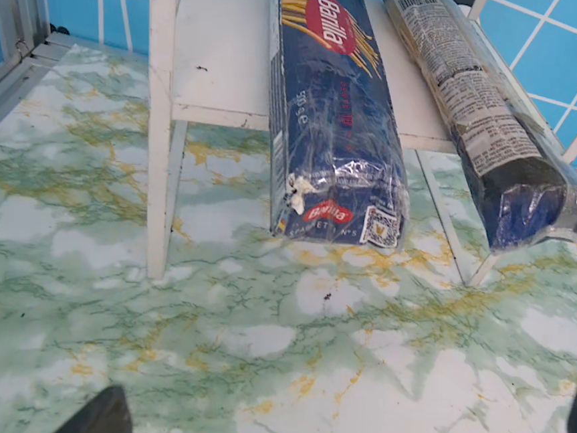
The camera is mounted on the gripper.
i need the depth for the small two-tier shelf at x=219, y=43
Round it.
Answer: About 31 cm
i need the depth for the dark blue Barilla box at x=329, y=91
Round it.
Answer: About 22 cm
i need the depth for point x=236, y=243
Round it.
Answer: About 41 cm
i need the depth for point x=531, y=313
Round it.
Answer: About 42 cm
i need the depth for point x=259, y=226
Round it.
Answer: About 43 cm
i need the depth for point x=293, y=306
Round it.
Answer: About 38 cm
